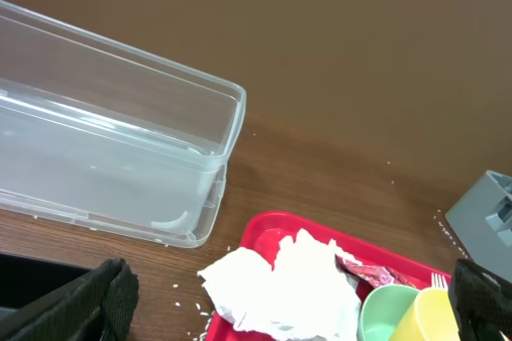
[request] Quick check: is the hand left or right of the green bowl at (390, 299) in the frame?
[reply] Left
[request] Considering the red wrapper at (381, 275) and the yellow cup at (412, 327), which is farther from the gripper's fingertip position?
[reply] The red wrapper
